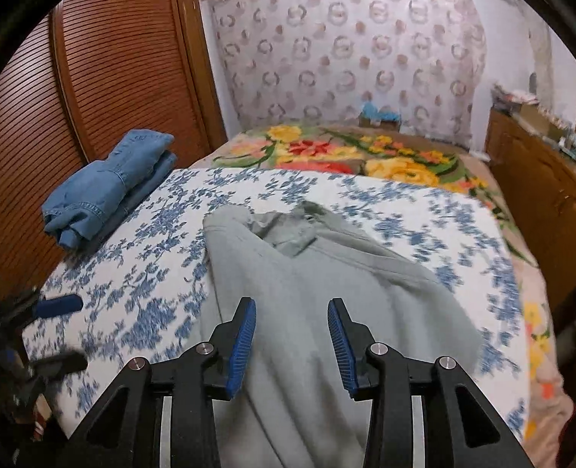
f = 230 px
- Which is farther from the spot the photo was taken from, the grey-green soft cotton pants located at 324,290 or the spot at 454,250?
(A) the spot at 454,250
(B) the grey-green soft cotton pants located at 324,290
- A
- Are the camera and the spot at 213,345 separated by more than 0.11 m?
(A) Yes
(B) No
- B
